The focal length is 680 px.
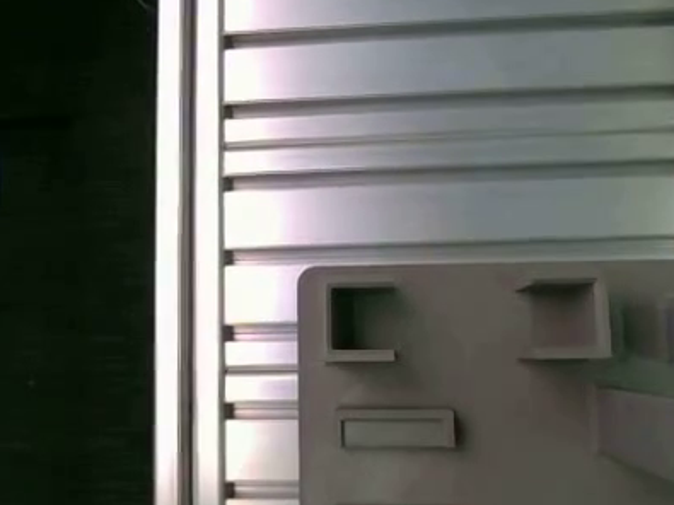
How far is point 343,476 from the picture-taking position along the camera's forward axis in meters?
0.329

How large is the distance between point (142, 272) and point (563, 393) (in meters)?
1.023

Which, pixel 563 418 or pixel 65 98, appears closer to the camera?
pixel 563 418

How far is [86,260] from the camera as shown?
1.252m

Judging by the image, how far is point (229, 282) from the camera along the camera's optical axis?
14.01 inches

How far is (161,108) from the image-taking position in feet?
1.222

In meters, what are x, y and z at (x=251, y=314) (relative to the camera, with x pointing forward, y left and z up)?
(0.353, 0.045, -0.033)

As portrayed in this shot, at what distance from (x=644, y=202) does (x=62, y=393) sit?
3.731 feet

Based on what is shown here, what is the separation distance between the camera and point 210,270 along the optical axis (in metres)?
0.347

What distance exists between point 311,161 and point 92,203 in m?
1.010

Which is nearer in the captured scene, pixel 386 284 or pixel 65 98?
pixel 386 284

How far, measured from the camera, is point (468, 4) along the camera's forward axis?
370 mm

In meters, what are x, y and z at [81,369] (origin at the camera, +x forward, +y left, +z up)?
(1.229, 0.475, -0.217)

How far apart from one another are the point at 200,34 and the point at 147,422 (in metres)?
0.976

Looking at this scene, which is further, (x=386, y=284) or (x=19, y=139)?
(x=19, y=139)

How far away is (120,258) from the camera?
1249mm

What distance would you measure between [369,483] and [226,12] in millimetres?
264

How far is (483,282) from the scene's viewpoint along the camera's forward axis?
1.119ft

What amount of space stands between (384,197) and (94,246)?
3.344ft

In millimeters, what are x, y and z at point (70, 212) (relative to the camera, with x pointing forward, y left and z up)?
(1265, 506, 76)

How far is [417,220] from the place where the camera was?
1.158 feet
